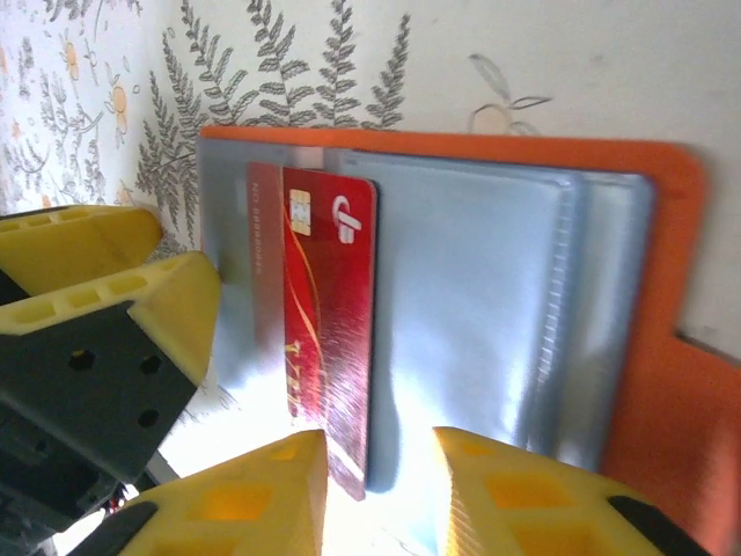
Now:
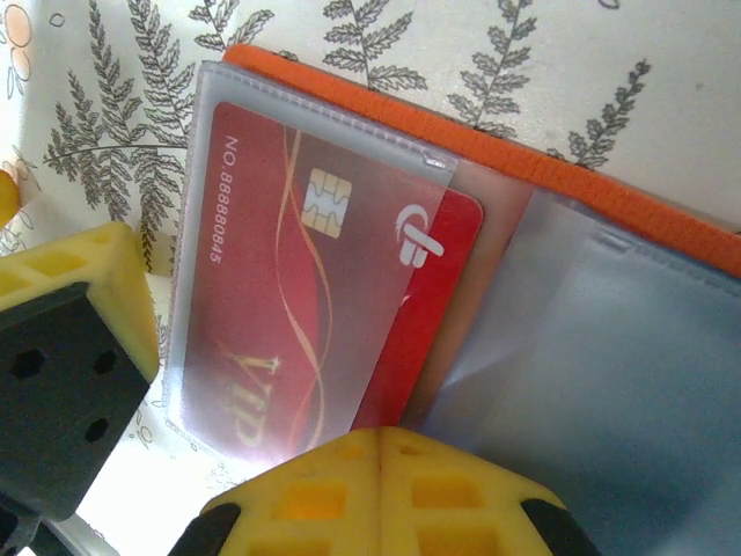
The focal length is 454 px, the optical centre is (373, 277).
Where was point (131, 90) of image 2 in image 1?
[173, 122]
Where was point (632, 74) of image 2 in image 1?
[402, 24]
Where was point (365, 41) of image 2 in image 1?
[277, 50]
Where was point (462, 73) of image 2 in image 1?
[323, 53]
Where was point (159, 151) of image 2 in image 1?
[190, 158]
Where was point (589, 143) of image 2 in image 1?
[391, 76]
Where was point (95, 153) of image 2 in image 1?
[159, 170]
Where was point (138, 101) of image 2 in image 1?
[177, 127]
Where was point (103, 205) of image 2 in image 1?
[166, 206]
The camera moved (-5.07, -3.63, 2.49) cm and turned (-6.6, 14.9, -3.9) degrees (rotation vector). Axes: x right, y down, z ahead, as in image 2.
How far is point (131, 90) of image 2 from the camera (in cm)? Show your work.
Same point in image 1: (173, 122)
Lens distortion: small
Corrected for the turn = (173, 122) rotated by (6.6, -14.9, 3.9) degrees = (9, 6)
Parallax in x = 9 − 131 = -122 px
Pixels from centre = 9 − 373 = -364 px
Depth = (focal length × move right − pixels from centre × move ahead) ÷ parallax = (454 × (-5.07) − (-364) × 2.49) ÷ (-122) = (-2301.78 − (-906.36)) ÷ (-122) = -1395.42 ÷ (-122) = 11.4 cm
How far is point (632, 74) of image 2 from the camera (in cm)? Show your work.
Same point in image 1: (402, 24)
Lens distortion: small
Corrected for the turn = (402, 24) rotated by (6.6, -14.9, 3.9) degrees = (301, -55)
Parallax in x = 301 − 632 = -331 px
Pixels from centre = 301 − 373 = -72 px
Depth = (focal length × move right − pixels from centre × move ahead) ÷ parallax = (454 × (-5.07) − (-72) × 2.49) ÷ (-331) = (-2301.78 − (-179.28)) ÷ (-331) = -2122.5 ÷ (-331) = 6.4 cm
